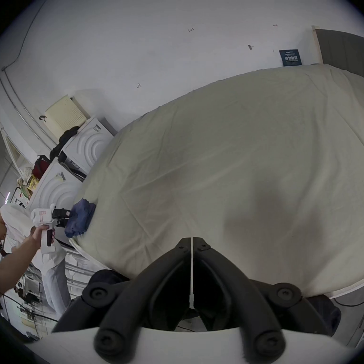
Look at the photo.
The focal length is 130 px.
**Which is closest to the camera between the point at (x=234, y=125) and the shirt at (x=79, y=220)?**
point at (x=234, y=125)

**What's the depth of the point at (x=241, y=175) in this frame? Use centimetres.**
24.7

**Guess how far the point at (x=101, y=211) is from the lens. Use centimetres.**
46.6

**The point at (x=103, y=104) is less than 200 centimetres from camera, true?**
Yes.

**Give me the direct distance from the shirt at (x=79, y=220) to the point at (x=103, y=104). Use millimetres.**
1339

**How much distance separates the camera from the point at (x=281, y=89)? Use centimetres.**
34.4

